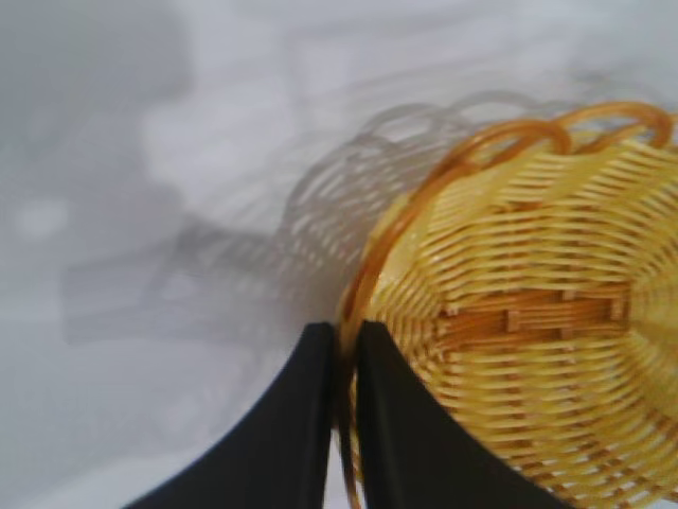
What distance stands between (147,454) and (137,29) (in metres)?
0.123

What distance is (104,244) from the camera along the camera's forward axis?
0.152 m

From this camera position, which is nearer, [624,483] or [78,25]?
[78,25]

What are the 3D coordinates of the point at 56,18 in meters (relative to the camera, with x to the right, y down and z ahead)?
(-0.072, -0.055, 0.137)

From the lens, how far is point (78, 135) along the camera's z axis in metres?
0.144

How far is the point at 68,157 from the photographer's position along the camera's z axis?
0.144 m

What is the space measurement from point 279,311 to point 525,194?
0.085 metres

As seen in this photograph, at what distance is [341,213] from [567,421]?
9.7 centimetres

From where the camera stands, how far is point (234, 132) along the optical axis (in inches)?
6.22

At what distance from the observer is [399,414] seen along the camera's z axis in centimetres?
8.4

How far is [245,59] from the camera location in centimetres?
15.5

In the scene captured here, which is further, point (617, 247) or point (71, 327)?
point (617, 247)

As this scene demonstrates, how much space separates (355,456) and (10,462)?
0.368 feet

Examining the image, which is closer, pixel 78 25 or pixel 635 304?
pixel 78 25

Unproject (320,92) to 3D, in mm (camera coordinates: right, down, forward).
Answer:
(-8, -44, 164)

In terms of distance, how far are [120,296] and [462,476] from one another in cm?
11.9

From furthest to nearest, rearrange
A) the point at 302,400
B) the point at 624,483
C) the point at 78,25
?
the point at 624,483, the point at 78,25, the point at 302,400

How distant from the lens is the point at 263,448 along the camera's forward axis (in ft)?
0.243

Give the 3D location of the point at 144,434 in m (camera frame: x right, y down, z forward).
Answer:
(-0.061, 0.059, 0.167)

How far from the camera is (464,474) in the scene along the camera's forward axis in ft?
0.222

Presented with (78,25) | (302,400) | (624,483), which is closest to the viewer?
(302,400)

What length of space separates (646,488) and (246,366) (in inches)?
5.00

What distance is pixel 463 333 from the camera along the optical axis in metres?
0.175
